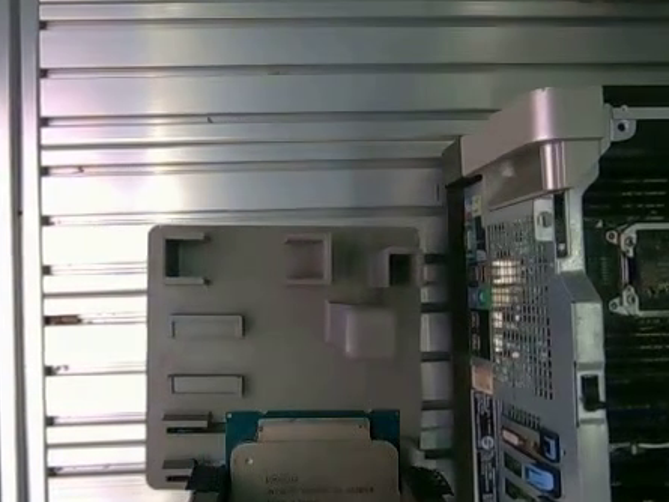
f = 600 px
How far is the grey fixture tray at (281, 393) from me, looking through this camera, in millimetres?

467

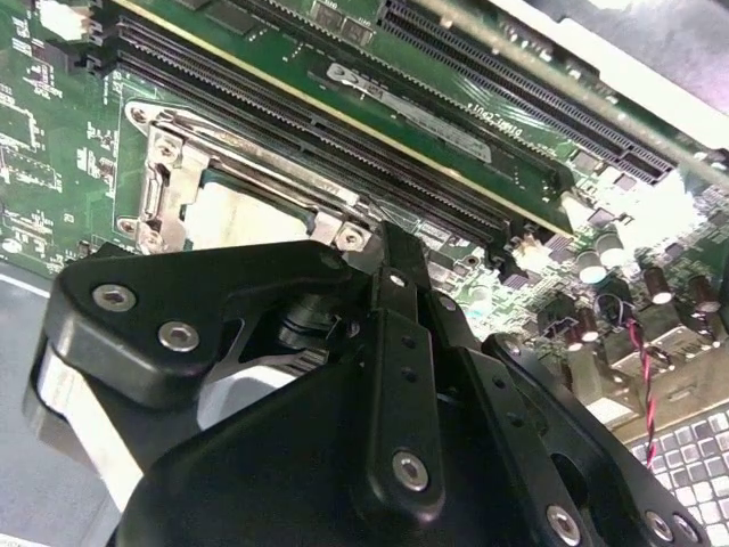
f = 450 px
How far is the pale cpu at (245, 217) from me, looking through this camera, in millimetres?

163

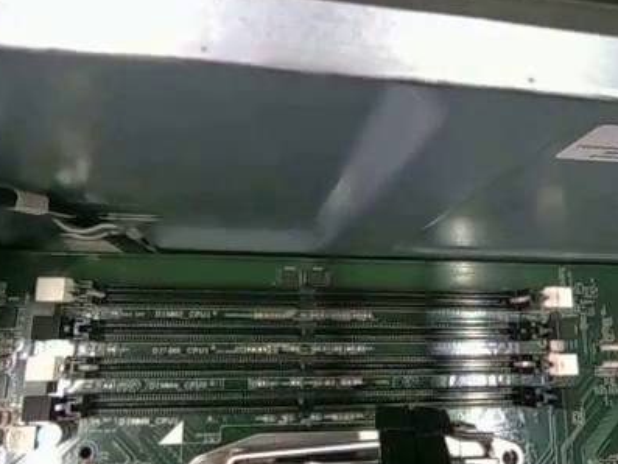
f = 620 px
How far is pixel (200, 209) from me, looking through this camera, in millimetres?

152

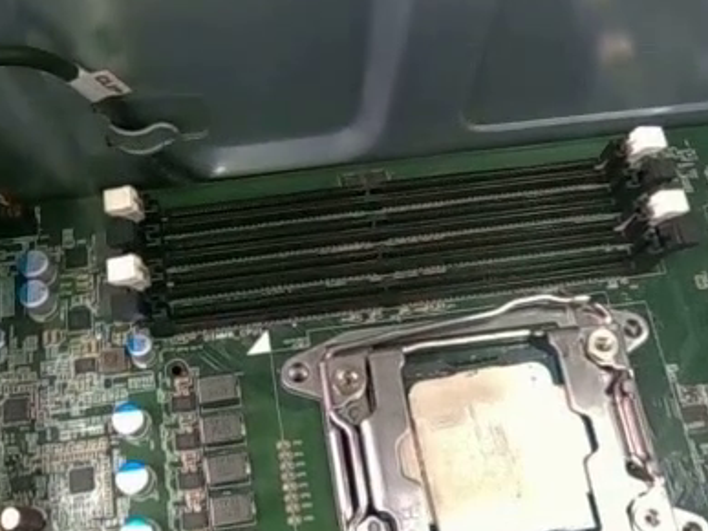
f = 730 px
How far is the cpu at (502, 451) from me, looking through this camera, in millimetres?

183

